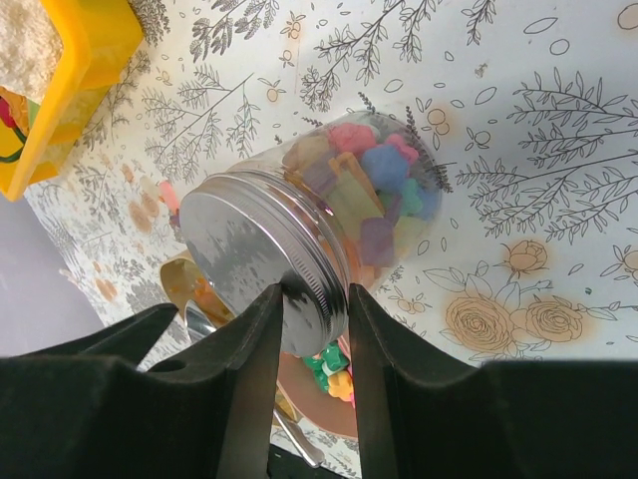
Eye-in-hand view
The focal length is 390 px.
**Question:** Which one is farther, camera-wise: point column 404, row 359 or point column 414, row 78?
**Answer:** Point column 414, row 78.

**Question:** Which one is farther, camera-wise: point column 592, row 69 or point column 127, row 146?
**Answer:** Point column 127, row 146.

**Question:** Which one is farther, camera-wise: point column 417, row 140 or point column 396, row 362?
**Answer:** Point column 417, row 140.

**Question:** Give the depth of point column 281, row 359 relative to the camera.
**Answer:** 33.3 cm.

**Question:** Now find how far point column 417, row 140 is from point column 127, row 146.
**Answer:** 29.9 cm.

